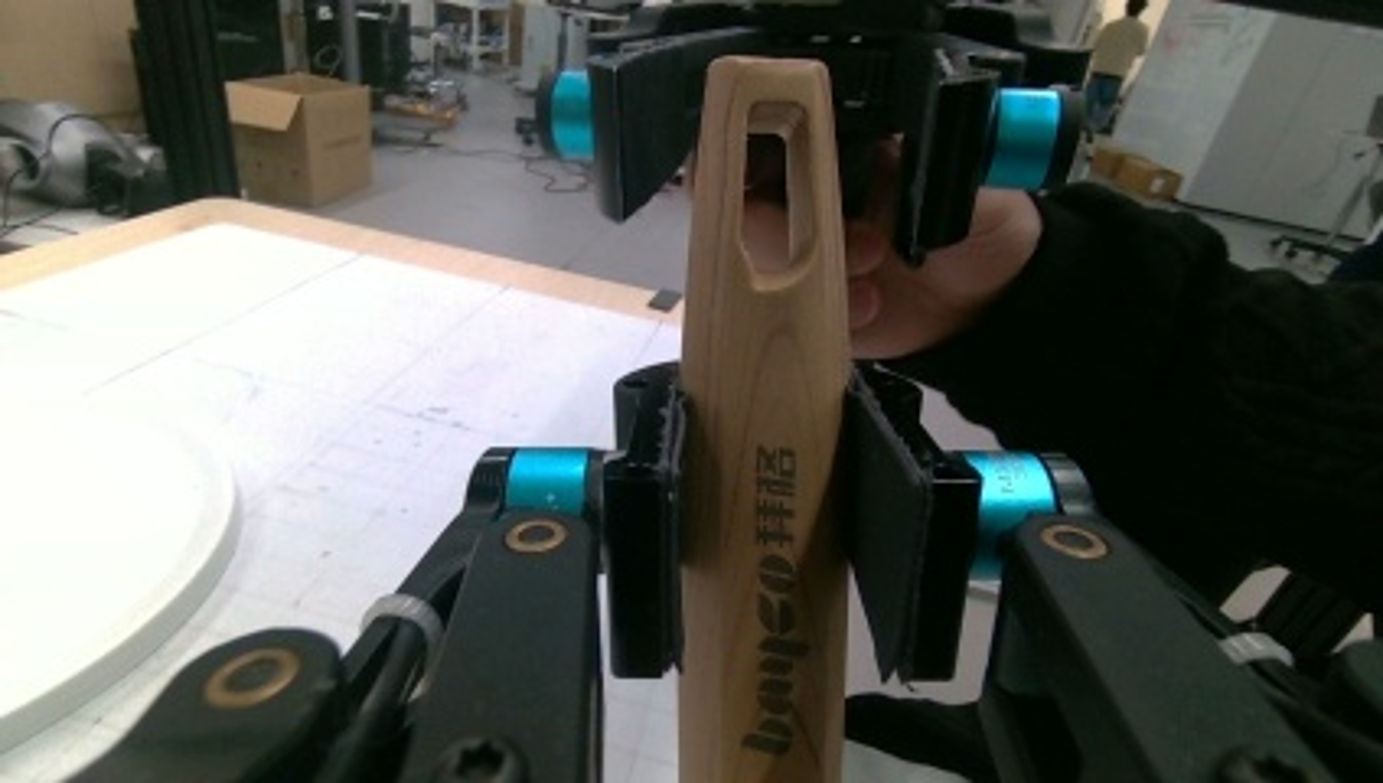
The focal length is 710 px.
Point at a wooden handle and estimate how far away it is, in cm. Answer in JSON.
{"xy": [764, 331], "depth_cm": 8.1}
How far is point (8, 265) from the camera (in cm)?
46.5
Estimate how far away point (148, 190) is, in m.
2.08
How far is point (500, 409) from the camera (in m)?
0.41
